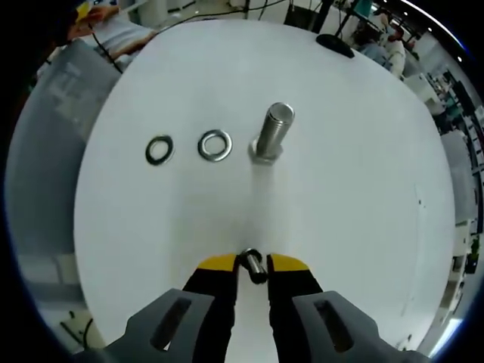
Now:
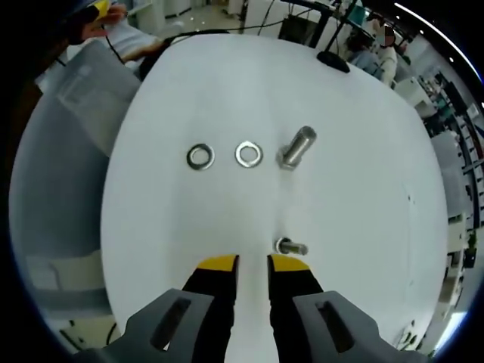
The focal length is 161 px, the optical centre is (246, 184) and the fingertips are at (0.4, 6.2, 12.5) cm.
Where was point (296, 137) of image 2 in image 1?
[266, 118]
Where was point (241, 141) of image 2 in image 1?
[208, 131]
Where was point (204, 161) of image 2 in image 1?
[163, 154]
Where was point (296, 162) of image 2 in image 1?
[274, 154]
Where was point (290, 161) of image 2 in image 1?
[267, 153]
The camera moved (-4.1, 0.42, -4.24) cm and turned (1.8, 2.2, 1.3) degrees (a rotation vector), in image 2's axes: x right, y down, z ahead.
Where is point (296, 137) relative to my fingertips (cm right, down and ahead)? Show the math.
Match in image 1: (266, 118)
Lens distortion: too large to triangulate
Depth: about 15.2 cm
Right of the camera: about 5.0 cm
Down from the camera: about -4.8 cm
From the fingertips = (right, down, depth) - fingertips = (5.0, -4.8, 15.2) - (0.4, 6.2, 12.5) = (4.6, -11.0, 2.7) cm
Between the fingers? no
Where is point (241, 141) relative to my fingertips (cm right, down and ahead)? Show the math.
Match in image 1: (208, 131)
Lens distortion: small
Without the rotation = (208, 131) rotated by (-1.8, -2.2, -1.3) degrees = (201, 137)
Shift in x = 201 - 241 = -40 px
Pixels from centre = 201 - 246 = -45 px
Depth = (focal length * move right - pixels from centre * move ahead) / shift = (161 * (-4.1) - (-45) * (-4.24)) / (-40) = (-660.1 - 190.8) / (-40) = -850.9 / (-40) = 21.3 cm
Right of the camera: about -0.7 cm
Down from the camera: about -6.0 cm
From the fingertips = (right, down, depth) - fingertips = (-0.7, -6.0, 21.3) - (0.4, 6.2, 12.5) = (-1.1, -12.2, 8.8) cm
Between the fingers? no
